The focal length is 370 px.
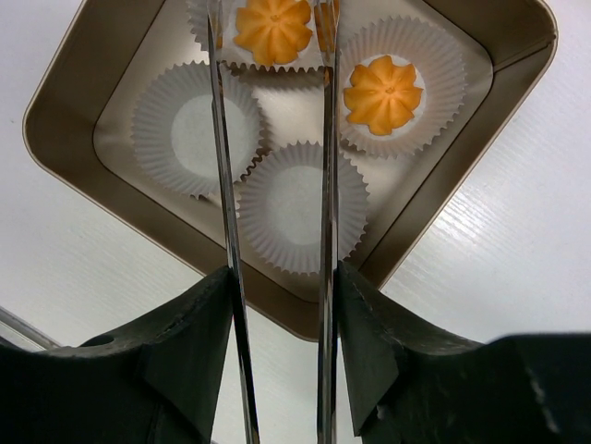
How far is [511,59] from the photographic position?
0.187 metres

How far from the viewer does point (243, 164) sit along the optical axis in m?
0.193

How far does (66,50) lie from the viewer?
0.534ft

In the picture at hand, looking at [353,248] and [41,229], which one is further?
[41,229]

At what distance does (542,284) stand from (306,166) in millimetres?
165

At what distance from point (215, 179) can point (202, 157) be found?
0.057 ft

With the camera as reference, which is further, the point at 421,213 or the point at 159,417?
the point at 421,213

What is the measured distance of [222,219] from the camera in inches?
8.88

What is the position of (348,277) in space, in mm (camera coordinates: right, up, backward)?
(17, -18, -123)

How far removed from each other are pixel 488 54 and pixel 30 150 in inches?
9.52

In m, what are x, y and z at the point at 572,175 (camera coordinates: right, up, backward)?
(0.164, 0.029, -0.215)

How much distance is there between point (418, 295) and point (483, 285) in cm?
4.1

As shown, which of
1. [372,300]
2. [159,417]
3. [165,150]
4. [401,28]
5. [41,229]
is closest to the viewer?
[159,417]

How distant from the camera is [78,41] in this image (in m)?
0.167

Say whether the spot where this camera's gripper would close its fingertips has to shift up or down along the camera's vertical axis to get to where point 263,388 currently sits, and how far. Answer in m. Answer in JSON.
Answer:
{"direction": "down", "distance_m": 0.091}

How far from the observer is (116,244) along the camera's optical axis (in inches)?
9.16

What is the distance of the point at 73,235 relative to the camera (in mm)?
233

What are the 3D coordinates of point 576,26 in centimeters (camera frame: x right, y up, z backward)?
(15.6, 11.1, -20.2)

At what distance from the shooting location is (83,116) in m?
0.204

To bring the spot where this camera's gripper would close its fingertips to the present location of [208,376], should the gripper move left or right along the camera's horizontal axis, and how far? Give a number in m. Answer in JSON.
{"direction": "left", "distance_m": 0.020}

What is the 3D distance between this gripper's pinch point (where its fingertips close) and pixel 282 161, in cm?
7.5

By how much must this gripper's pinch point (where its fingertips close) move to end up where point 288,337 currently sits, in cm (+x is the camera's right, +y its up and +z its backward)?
(-0.1, -5.4, -8.9)

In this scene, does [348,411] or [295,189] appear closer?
[295,189]

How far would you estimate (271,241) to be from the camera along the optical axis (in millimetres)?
212

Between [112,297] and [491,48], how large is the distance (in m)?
0.273

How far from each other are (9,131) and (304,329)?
21.6 cm

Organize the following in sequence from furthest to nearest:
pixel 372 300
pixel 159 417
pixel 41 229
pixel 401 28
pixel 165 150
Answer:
pixel 41 229
pixel 165 150
pixel 401 28
pixel 372 300
pixel 159 417
